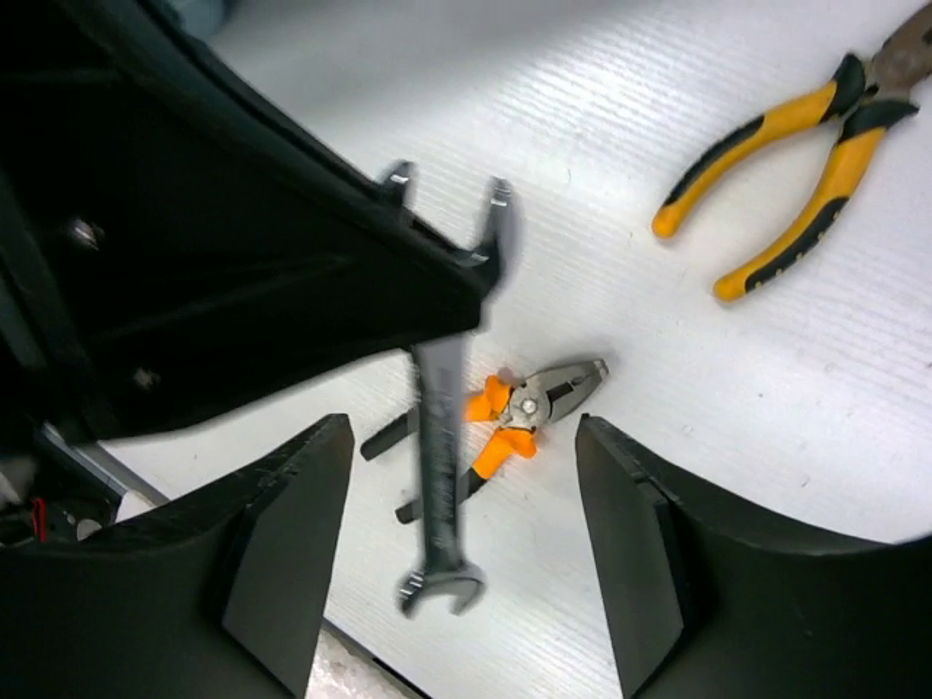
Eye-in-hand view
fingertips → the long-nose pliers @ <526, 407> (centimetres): 13.1
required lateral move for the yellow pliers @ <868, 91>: right
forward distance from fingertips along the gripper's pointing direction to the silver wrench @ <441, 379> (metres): 0.012
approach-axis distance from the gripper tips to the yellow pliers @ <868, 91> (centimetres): 13.2
